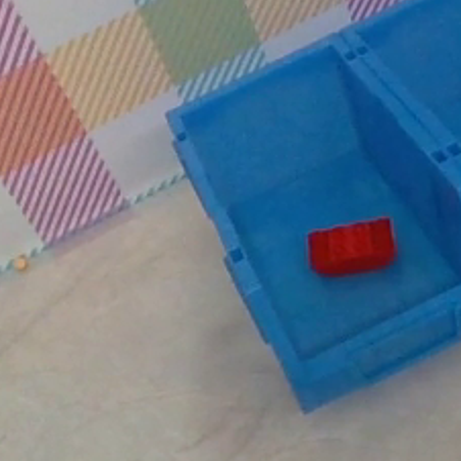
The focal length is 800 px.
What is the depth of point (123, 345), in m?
0.624
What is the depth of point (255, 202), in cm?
68.4
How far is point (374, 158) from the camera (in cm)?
64.9
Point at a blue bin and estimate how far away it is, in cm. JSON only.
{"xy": [302, 149], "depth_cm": 67.2}
